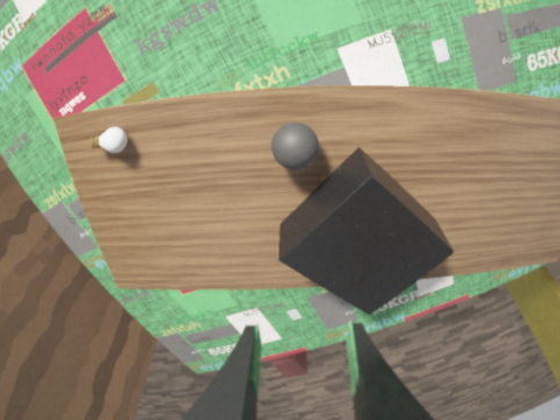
[request] Depth reading at the bulb at (110, 140), in millimeters? Tell me briefly.
[reply] Around 299 millimetres.
[request] Checking: how far is the ball at (294, 146) from my camera right now, in millimeters? Tell me briefly.
[reply] The ball at (294, 146) sits about 283 millimetres away.
[request] Quick one: depth of the surface at (524, 137), in millimeters? Tell me briefly.
[reply] The camera is 307 millimetres from the surface at (524, 137).
[request] Estimate, in the real 3D scene, the distance from the surface at (168, 100) to the ball at (294, 146). I need it in millimeters. Tell me briefly.
[reply] The distance is about 129 millimetres.
[request] Is the surface at (168, 100) out past 400 millimetres from the camera?
[reply] no
[request] Looking at this photo, what's the depth of the box at (362, 236), in millimeters? Tell me briefly.
[reply] Approximately 306 millimetres.
[request] What's the spatial distance between the bulb at (110, 140) and the surface at (154, 152), in millimeters? Tell me briefly.
[reply] About 49 millimetres, straight-line.
